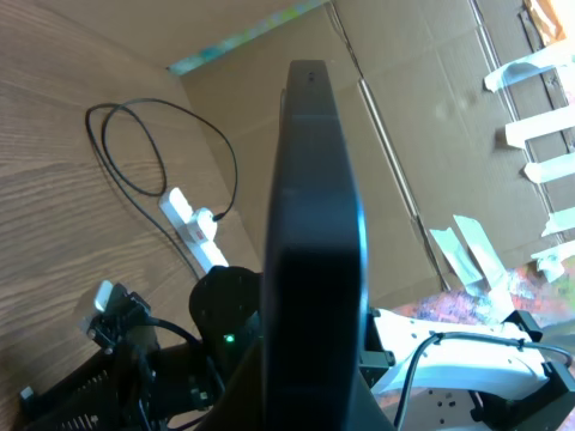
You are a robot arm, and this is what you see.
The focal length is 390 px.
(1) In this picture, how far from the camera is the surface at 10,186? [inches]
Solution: 15.5 in
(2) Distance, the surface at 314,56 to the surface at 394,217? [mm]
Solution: 468 mm
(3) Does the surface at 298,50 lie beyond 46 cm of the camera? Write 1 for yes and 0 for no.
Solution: 1
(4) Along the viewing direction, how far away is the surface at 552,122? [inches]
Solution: 37.5 in
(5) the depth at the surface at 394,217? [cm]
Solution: 103.3 cm
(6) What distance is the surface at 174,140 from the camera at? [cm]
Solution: 85.4 cm
